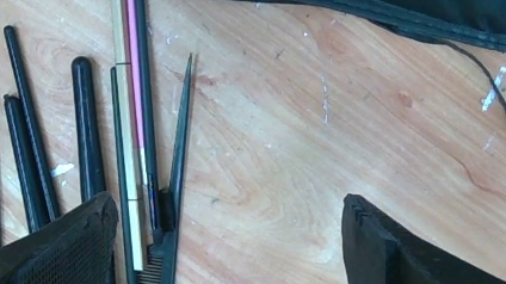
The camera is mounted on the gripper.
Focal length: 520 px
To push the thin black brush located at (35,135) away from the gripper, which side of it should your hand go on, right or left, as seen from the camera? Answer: right
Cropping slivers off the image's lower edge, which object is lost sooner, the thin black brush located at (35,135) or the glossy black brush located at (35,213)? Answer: the glossy black brush
